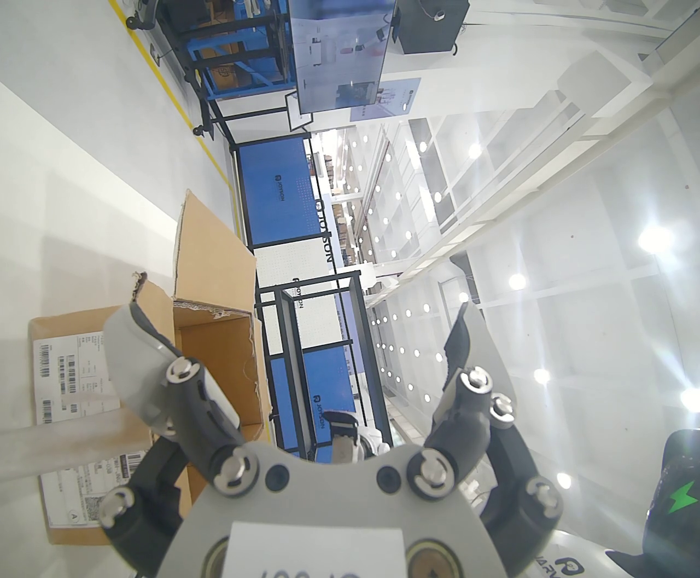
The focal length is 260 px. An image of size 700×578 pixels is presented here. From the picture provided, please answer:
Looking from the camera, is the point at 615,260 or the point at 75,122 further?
the point at 615,260

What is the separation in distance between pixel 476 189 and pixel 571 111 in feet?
5.91

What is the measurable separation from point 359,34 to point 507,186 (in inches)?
129.81

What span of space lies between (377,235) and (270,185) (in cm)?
246.9

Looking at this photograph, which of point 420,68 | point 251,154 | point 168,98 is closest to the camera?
point 168,98

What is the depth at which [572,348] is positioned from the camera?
13.015 feet

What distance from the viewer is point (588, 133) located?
3.74m

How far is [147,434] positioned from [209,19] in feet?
8.99

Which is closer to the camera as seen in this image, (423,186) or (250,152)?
(250,152)

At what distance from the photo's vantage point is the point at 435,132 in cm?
431.3

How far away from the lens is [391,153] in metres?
4.83

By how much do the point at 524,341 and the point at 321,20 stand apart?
489.5 cm

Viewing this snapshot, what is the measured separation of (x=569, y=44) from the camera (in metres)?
3.01

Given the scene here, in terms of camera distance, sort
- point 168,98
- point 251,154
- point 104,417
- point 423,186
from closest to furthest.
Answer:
point 104,417 → point 168,98 → point 251,154 → point 423,186

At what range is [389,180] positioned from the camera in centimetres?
509.3

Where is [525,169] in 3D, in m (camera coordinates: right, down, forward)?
(3.033, -1.963, 3.983)

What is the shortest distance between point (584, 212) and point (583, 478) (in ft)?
14.22

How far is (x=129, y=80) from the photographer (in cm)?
147.0

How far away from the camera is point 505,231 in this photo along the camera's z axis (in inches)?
170.93

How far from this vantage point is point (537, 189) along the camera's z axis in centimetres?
423.1

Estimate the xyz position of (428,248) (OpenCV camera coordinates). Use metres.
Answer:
(1.844, -0.895, 5.104)

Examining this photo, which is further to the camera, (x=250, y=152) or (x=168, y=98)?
(x=250, y=152)

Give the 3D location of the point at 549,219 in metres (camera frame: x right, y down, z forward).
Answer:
(3.487, -1.209, 4.067)
